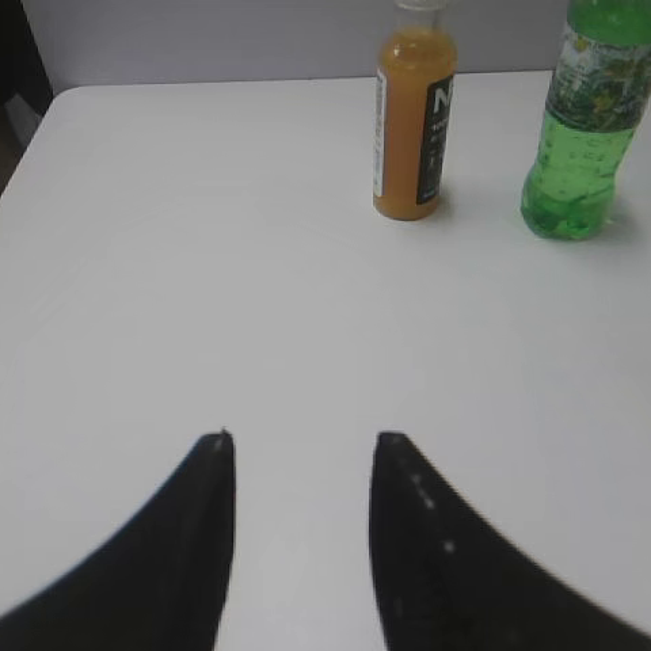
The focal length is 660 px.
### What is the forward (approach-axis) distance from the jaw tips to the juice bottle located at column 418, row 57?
About 0.343 m.

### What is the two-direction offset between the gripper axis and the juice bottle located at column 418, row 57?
Right by 0.076 m, up by 0.072 m.

